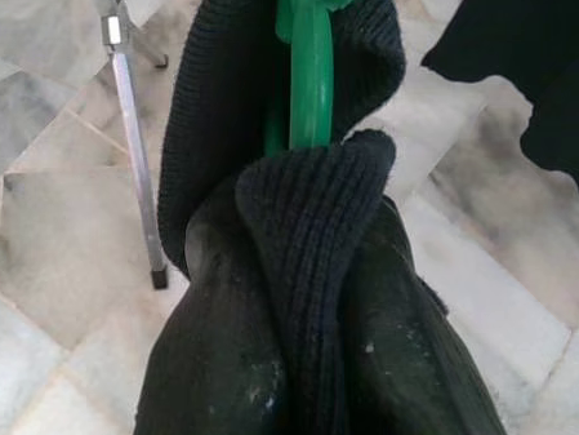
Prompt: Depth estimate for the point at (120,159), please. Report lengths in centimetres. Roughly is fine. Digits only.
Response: 85

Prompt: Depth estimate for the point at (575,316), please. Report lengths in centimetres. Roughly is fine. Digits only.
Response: 80

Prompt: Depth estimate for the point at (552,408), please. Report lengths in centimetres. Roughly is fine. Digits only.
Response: 73

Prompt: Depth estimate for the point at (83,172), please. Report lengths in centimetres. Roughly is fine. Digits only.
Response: 83

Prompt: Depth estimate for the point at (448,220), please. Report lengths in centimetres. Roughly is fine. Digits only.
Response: 85

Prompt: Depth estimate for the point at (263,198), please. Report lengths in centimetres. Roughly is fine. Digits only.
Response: 7

